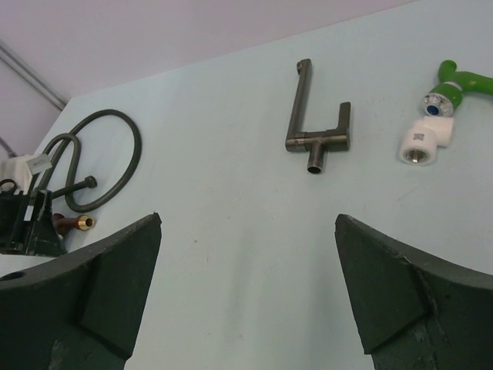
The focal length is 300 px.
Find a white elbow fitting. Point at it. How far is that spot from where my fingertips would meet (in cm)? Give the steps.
Where the fingertips would meet: at (247, 221), depth ≈ 14.9 cm
White elbow fitting: at (430, 132), depth ≈ 33.6 cm
Ahead = object depth − fingertip depth = 33.6 − 14.9 = 18.7 cm
Right of the fingertips ≈ 20.4 cm
Down from the fingertips ≈ -7.8 cm
Distance = √(ahead² + right² + down²) = √(18.7² + 20.4² + (-7.8)²) = 28.8 cm
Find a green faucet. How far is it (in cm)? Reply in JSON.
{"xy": [442, 100], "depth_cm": 35.6}
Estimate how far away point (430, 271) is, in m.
0.079
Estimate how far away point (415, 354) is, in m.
0.080
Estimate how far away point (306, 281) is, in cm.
33.2
